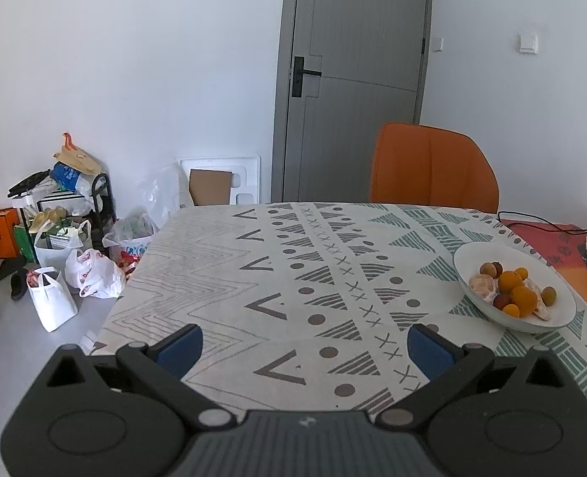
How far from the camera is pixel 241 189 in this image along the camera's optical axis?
5.796 ft

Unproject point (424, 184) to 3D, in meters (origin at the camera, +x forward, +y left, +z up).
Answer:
(0.888, -0.402, 0.170)

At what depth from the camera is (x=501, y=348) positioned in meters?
0.279

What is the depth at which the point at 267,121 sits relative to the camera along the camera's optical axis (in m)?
1.641

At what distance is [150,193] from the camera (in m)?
1.529

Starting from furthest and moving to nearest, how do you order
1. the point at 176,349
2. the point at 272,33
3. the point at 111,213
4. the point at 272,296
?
1. the point at 111,213
2. the point at 272,33
3. the point at 272,296
4. the point at 176,349

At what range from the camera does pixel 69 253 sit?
1251mm

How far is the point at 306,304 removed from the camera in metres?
0.342

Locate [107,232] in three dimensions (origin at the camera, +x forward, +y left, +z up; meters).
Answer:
(1.591, 1.088, 0.049)

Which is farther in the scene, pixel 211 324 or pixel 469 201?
pixel 469 201

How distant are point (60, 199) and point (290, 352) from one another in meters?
1.806

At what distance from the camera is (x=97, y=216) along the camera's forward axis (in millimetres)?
1491

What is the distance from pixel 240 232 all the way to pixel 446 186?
0.719 m

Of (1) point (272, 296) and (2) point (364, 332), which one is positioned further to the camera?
(1) point (272, 296)

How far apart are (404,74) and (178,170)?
1.409 m

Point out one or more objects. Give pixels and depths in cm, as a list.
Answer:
- grey door (352, 86): 159.7 cm
- white bowl (469, 258): 40.6 cm

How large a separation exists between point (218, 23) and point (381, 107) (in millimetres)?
1048

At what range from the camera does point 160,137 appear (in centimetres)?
158.2
